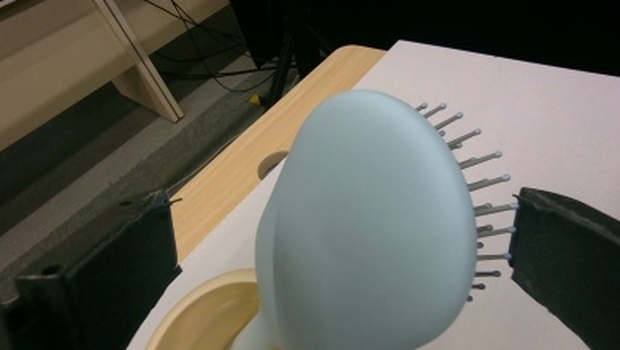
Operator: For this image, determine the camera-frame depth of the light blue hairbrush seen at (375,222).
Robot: 8.6 cm.
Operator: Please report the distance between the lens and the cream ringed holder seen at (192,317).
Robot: 18.3 cm.
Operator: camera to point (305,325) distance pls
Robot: 11.0 cm.
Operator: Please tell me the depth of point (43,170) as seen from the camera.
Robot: 168.6 cm.
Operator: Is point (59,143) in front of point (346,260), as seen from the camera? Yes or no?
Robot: No.
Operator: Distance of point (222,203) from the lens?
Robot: 38.2 cm.
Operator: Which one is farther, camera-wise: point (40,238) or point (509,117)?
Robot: Point (40,238).
